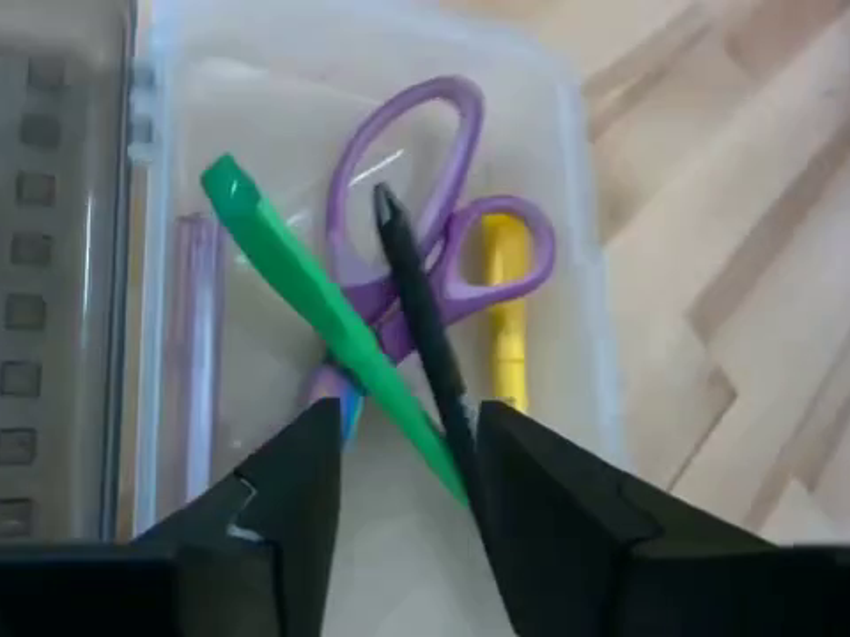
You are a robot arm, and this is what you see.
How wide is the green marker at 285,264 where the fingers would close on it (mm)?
11 mm.
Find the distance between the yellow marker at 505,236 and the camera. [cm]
19.0 cm.
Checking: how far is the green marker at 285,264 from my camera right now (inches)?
5.7 in.
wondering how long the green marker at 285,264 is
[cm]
11.0 cm.
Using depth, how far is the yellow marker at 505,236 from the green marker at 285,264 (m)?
0.083 m.
